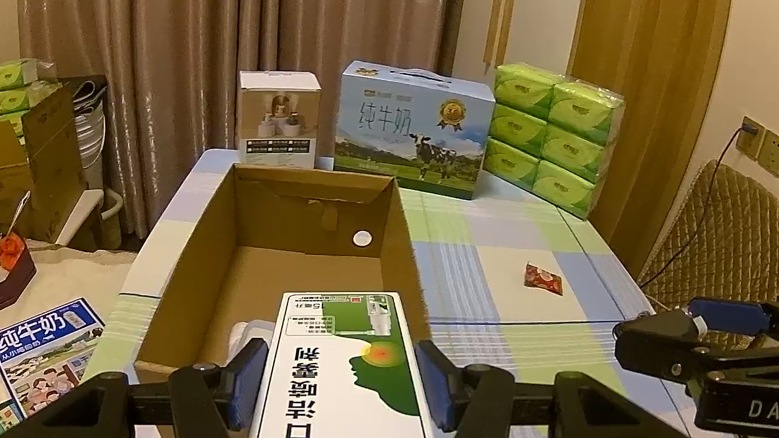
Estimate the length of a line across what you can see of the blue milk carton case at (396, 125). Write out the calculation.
True span: about 27.1 cm
Opposite edges: (337, 114), (485, 142)
Span in pixels = sqrt((485 - 337)^2 + (142 - 114)^2) = 151 px
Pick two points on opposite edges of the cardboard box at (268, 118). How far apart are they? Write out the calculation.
True span: about 13.4 cm
Opposite edges: (237, 117), (317, 120)
Span in pixels = sqrt((317 - 237)^2 + (120 - 117)^2) = 80 px
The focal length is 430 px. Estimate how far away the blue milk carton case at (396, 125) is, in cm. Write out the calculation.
Distance from the camera = focal length * true span / span in pixels = 430 * 27.1 / 151 = 77.2 cm
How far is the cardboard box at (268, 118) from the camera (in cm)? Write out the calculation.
Distance from the camera = focal length * true span / span in pixels = 430 * 13.4 / 80 = 72.0 cm
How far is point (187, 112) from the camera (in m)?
1.619
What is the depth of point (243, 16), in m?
1.369
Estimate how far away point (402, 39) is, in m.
1.510
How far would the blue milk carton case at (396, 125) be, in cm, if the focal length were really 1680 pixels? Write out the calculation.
Distance from the camera = focal length * true span / span in pixels = 1680 * 27.1 / 151 = 301.5 cm
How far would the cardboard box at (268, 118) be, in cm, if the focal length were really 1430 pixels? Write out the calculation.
Distance from the camera = focal length * true span / span in pixels = 1430 * 13.4 / 80 = 239.5 cm
